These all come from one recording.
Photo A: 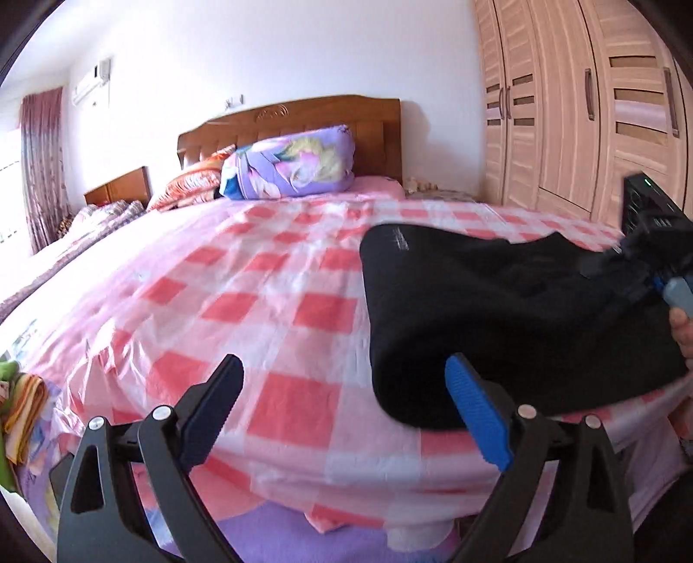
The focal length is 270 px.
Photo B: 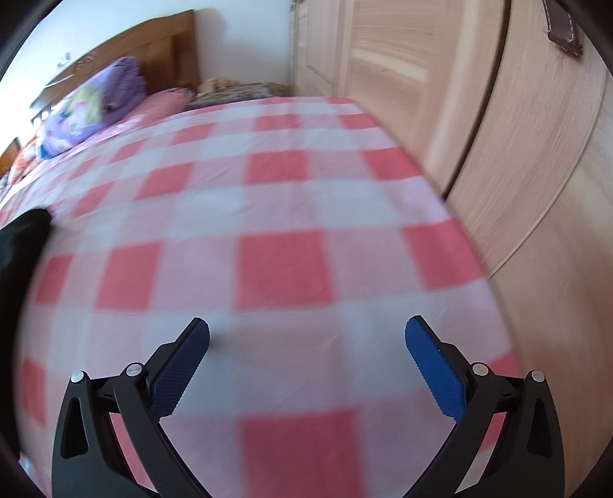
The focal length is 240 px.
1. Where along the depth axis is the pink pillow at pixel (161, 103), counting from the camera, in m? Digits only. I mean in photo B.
0.840
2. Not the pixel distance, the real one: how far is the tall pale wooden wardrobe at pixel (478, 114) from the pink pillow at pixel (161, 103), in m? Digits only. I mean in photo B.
1.307
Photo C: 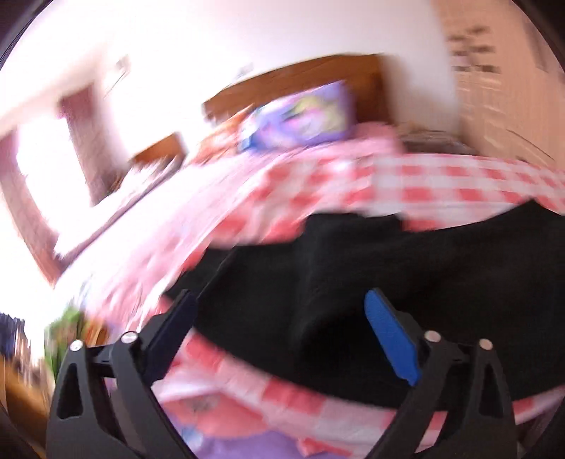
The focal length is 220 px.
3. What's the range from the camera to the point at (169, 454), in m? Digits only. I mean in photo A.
0.049
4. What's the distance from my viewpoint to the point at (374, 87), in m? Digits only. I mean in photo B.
0.279
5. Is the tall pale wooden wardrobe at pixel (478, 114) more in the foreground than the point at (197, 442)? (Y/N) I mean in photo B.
N
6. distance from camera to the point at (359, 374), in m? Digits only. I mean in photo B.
0.110
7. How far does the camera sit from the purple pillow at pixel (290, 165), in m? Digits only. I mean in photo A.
1.139
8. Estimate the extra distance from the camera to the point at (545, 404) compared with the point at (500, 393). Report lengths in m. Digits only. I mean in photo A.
0.061
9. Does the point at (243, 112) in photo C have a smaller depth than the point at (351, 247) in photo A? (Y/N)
N
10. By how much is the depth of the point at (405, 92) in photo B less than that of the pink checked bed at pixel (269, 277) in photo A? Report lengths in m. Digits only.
0.115
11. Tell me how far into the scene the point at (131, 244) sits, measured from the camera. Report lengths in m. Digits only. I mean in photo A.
0.825
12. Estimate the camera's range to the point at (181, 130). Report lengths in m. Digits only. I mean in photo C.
2.291
